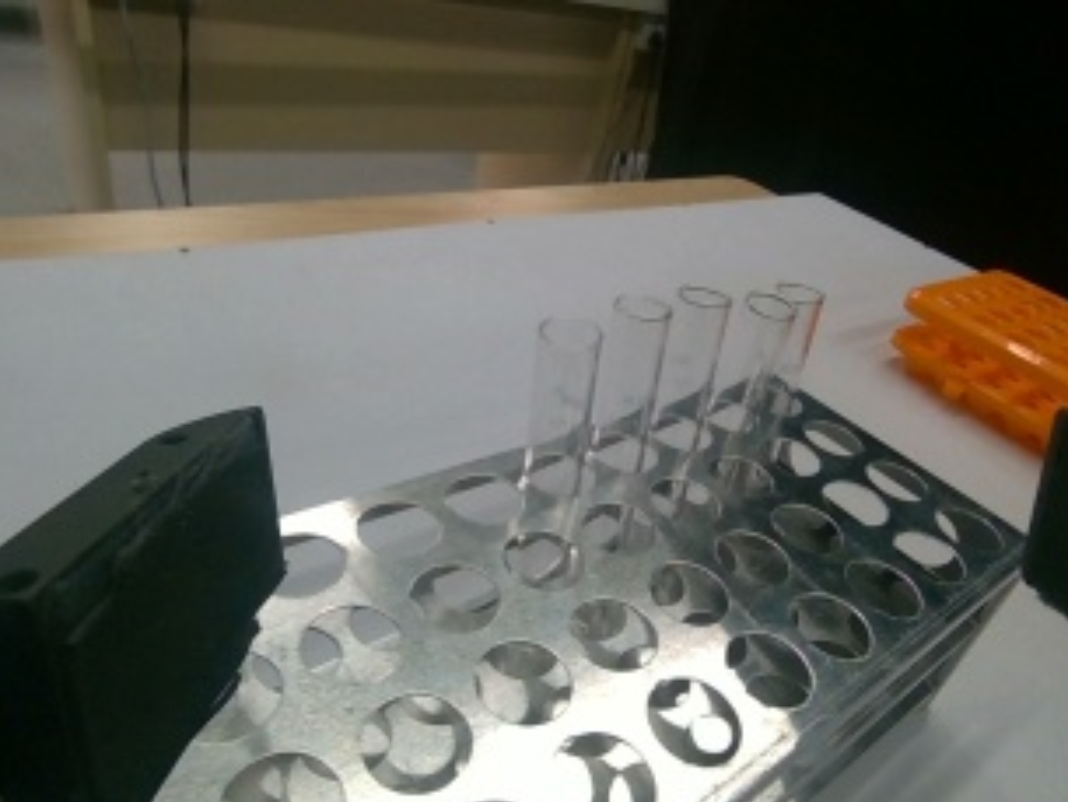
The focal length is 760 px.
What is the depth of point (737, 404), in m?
0.24
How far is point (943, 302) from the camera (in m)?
0.44
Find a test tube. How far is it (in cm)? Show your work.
Pixel: (569, 341)
Endpoints: (533, 403), (589, 409)
Size in pixels = √((589 − 533)² + (409 − 403)²) = 56 px
Real size ≈ 1.4 cm
Distance = focal length × real size / size in pixels = 760 × 1.4 / 56 = 19.0 cm
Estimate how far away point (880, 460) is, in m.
0.24
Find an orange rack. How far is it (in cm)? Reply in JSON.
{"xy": [1020, 355], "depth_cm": 40.3}
